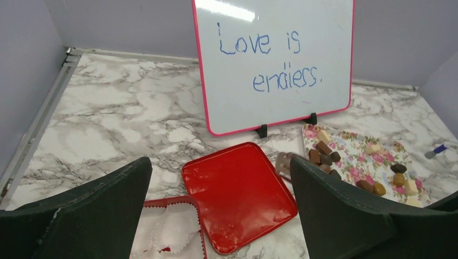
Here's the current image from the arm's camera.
Prompt: Is the whiteboard near (274, 43) less than 200 millimetres from where the fingers end?
Response: no

Prompt: Quick one: lateral offset from the jaws to the white paper liner near (177, 226)? No need to be exact. Write numbers in words.
Response: left eighty-two millimetres

Prompt: What's the remaining forward stroke to the white paper liner near (177, 226)? No need to be exact. Write numbers in words.
Response: forty-eight millimetres

